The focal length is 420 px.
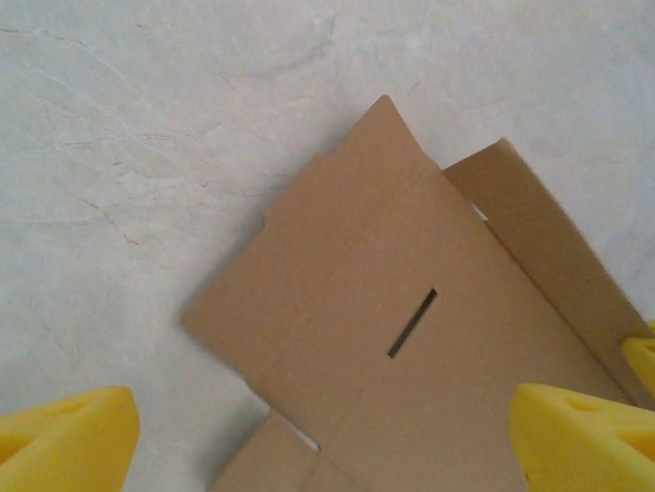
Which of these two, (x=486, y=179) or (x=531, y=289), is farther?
(x=531, y=289)

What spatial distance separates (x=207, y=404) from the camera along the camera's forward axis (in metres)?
0.158

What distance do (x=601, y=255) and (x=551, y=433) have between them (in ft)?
0.935

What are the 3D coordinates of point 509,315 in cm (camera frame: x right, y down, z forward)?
(9.7, 3.7, 22.6)

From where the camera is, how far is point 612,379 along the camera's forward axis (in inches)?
10.43

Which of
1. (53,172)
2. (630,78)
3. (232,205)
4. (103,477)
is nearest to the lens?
(103,477)

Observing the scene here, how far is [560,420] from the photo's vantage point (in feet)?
0.248

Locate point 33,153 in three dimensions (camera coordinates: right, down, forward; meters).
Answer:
(-0.100, -0.032, 0.141)

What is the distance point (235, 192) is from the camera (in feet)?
0.576

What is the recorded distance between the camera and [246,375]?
0.166m

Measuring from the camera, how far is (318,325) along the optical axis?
0.180 meters

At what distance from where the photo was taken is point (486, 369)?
217 millimetres

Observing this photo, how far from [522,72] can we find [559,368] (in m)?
0.197

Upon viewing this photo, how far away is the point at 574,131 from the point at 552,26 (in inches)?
3.26

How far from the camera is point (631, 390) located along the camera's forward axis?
10.31 inches

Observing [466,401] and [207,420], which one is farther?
[466,401]

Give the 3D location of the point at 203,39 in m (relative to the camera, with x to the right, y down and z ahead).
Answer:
(-0.053, -0.088, 0.178)

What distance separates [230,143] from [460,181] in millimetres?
114

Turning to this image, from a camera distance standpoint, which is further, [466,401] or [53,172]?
[466,401]

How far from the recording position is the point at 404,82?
0.770ft

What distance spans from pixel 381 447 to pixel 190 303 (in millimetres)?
105

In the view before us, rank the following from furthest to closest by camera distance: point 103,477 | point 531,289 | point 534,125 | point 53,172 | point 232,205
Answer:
point 534,125 → point 531,289 → point 232,205 → point 53,172 → point 103,477

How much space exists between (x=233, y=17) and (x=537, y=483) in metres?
0.200
